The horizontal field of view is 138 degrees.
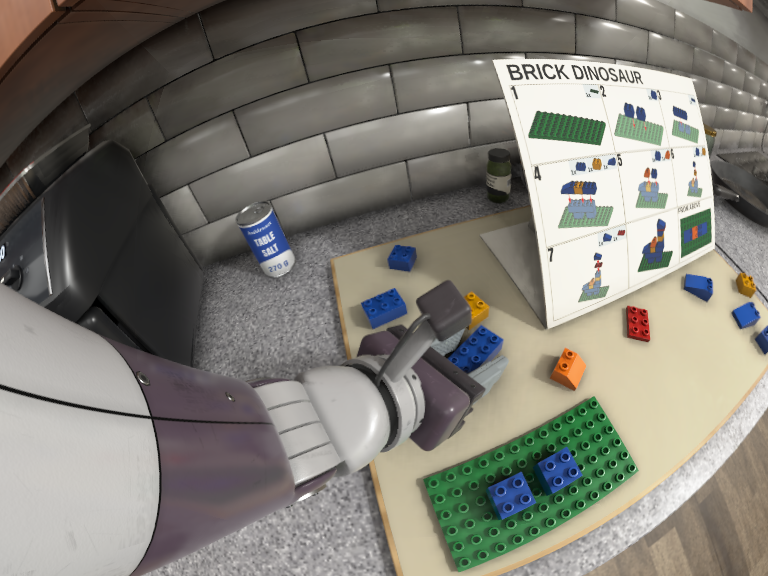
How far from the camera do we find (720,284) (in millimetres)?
305

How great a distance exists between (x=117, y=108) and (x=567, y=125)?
633 millimetres

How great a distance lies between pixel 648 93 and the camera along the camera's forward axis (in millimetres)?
270

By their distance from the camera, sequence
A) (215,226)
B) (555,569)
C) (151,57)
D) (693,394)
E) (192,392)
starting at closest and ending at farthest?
(192,392) < (555,569) < (693,394) < (151,57) < (215,226)

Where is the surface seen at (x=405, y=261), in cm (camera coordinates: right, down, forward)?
(2.9, -3.6, 43.2)

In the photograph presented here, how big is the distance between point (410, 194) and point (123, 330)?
51.9 centimetres

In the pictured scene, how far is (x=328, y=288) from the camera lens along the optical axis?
1.535ft

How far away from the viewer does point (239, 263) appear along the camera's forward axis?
1.834 feet

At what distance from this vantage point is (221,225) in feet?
1.73

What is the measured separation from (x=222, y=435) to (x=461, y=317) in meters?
0.13

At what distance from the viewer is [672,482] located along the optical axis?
0.610ft

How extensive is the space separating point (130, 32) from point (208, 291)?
0.45 m

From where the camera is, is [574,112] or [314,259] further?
[314,259]

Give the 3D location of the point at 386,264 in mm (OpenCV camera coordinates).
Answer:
(4, -34, 463)

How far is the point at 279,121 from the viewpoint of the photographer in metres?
0.43

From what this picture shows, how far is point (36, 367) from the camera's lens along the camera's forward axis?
0.03 meters

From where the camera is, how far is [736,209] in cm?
41.2

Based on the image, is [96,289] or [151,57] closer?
[96,289]

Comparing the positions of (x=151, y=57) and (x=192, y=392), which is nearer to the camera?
(x=192, y=392)

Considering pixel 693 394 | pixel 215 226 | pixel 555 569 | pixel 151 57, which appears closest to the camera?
pixel 555 569

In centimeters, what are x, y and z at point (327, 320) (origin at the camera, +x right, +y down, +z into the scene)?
(-7.6, 4.4, 42.5)

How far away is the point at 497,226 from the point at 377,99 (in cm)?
27.8

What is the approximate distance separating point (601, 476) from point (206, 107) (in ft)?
2.19
